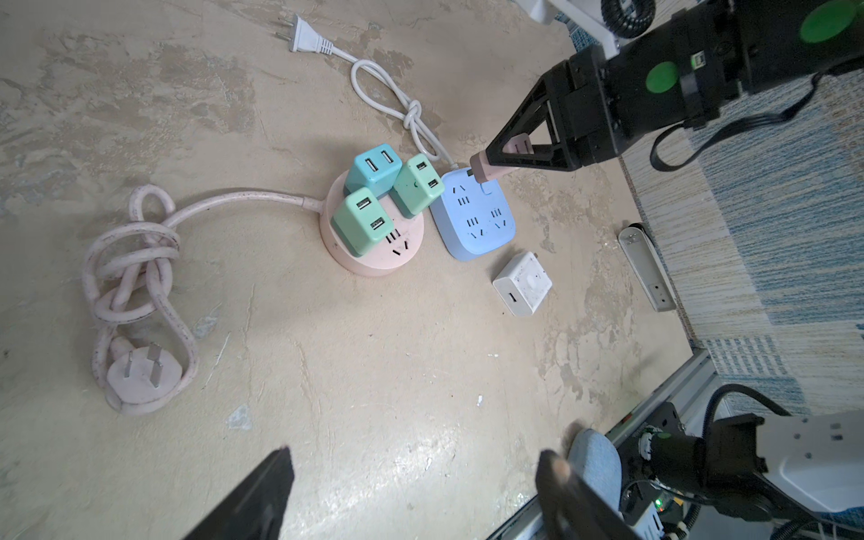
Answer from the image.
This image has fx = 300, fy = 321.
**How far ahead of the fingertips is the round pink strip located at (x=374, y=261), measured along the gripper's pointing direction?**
7.4 in

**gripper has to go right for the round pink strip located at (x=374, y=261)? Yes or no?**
no

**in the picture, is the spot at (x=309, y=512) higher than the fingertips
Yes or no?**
no

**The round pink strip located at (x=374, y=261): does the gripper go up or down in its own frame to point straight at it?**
down

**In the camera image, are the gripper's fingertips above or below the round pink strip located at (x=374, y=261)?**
below

